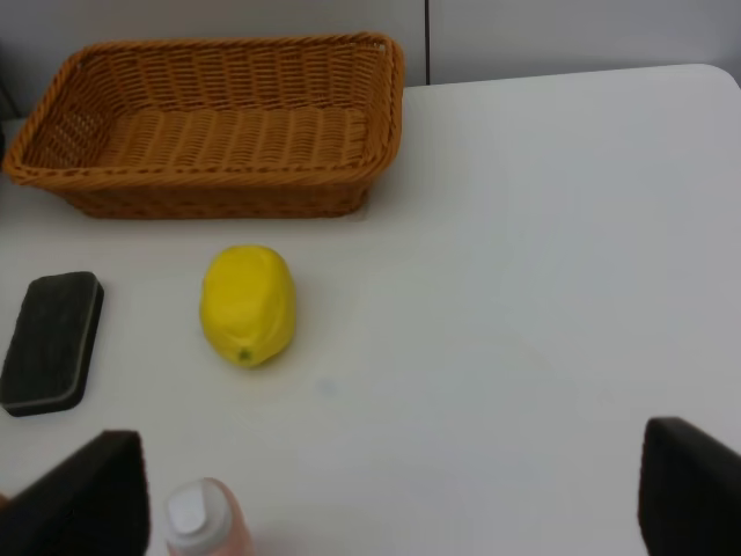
Quick check: how far is the bottle at pixel (x=206, y=526) from the tan basket at pixel (x=235, y=127) in centimeters? Round it. Number only. Answer: 42
I'm wondering whether the lemon at pixel (x=248, y=300) is less wide than 8.6 centimeters. Yes or no? Answer: yes
